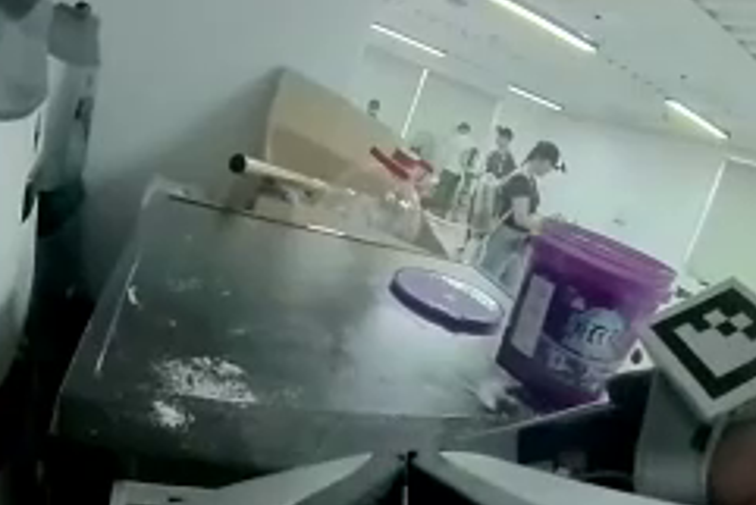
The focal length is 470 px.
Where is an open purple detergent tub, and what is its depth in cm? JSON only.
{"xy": [585, 305], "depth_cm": 44.4}
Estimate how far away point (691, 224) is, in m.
4.856
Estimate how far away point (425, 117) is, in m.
5.930
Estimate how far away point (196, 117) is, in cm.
146.0
